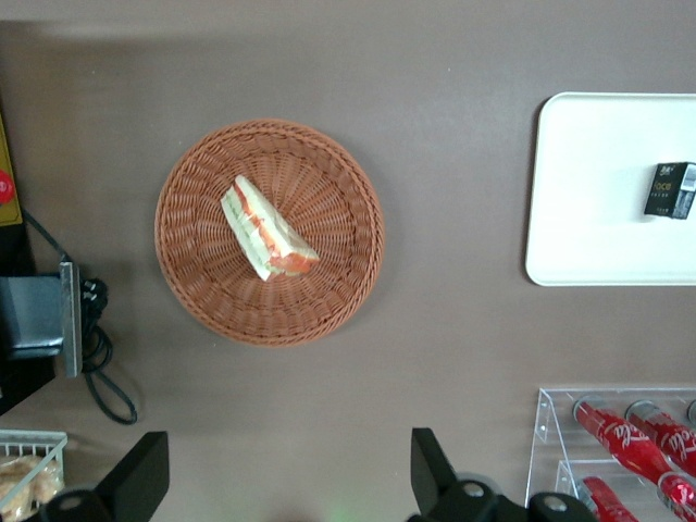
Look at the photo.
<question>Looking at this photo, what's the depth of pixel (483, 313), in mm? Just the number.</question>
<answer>629</answer>
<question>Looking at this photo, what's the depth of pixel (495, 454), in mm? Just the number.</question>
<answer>680</answer>
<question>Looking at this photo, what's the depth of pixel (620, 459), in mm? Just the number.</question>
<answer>554</answer>
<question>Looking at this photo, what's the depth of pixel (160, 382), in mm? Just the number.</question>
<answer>640</answer>
